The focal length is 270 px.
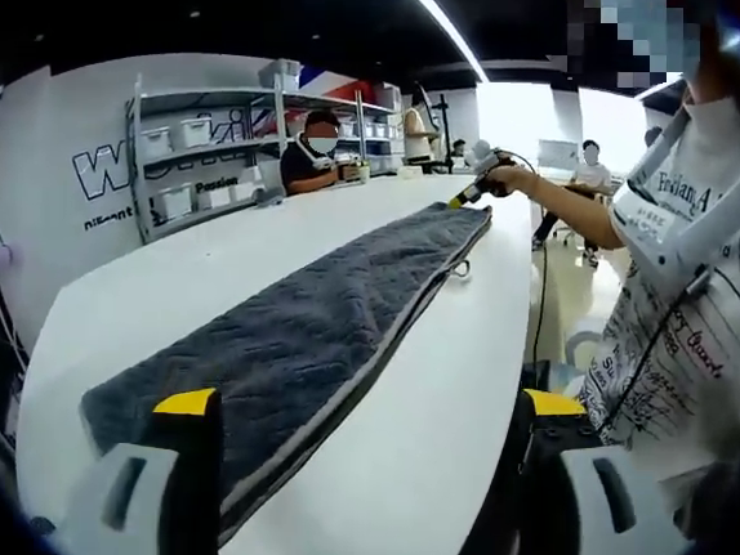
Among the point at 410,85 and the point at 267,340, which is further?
the point at 410,85

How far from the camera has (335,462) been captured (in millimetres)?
127

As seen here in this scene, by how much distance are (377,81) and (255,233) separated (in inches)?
211.72

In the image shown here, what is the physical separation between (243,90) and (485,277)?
2770 mm

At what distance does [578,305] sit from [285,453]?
2.140 m

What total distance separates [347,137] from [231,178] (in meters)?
1.886

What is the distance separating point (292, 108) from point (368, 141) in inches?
55.54

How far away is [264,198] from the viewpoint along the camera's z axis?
1.119 m

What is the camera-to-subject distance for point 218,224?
91.4 cm

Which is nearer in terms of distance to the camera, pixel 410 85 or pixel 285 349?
pixel 285 349

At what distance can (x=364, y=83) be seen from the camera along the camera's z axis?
14.355 feet

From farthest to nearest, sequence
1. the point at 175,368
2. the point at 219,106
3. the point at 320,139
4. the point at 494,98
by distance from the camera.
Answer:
the point at 494,98 > the point at 219,106 > the point at 320,139 > the point at 175,368

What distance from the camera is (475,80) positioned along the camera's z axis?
447.2cm

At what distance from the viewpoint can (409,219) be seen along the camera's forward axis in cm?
56.8

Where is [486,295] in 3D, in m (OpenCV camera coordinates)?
(0.128, 0.020, 0.281)

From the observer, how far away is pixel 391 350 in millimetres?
218

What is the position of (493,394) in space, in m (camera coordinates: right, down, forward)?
(0.083, 0.080, 0.159)

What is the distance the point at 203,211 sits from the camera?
75.40 inches

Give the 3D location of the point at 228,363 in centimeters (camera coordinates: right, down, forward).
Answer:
(-11.3, 6.9, 18.8)

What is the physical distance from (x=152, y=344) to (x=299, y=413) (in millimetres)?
225

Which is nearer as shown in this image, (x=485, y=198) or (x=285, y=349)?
(x=285, y=349)

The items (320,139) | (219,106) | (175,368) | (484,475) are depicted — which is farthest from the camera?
(219,106)

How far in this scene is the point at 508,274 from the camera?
31.9 centimetres
